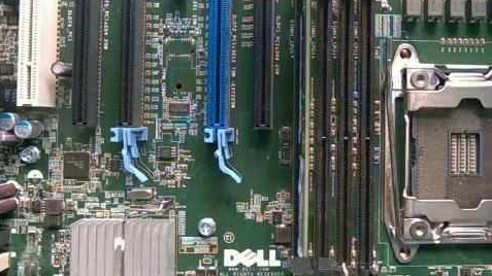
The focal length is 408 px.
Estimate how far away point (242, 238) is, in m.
0.192
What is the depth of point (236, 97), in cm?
19.4
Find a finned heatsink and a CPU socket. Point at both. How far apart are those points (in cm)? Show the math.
Finned heatsink: pixel (123, 265), depth ≈ 18.3 cm
CPU socket: pixel (464, 151), depth ≈ 19.4 cm
Difference in the image plane ≈ 16.7 cm
Depth difference = 19.4 - 18.3 = 1.1 cm
Distance = √(difference in the image plane² + depth difference²) = √(16.7² + 1.1²) = 16.7 cm
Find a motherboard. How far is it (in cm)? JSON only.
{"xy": [188, 38], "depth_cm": 19.4}
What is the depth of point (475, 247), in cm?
19.5
